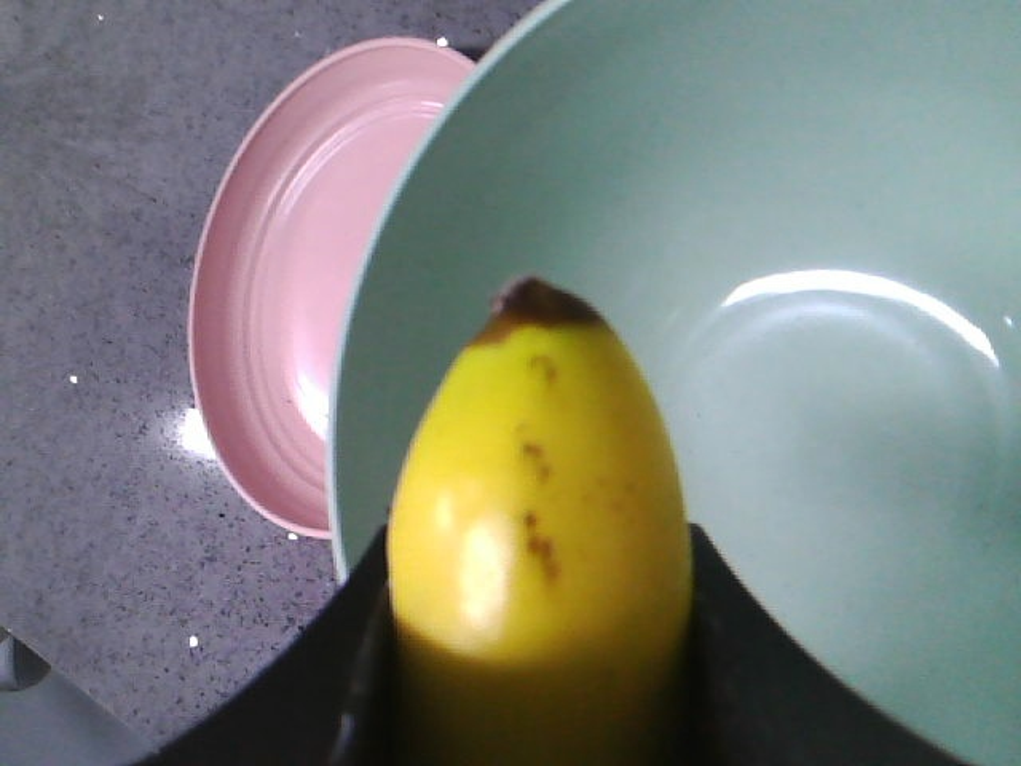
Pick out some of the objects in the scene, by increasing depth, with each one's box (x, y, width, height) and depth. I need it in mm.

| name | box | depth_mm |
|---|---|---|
| light green bowl | [332, 0, 689, 766] | 217 |
| pink plate | [188, 38, 284, 500] | 371 |

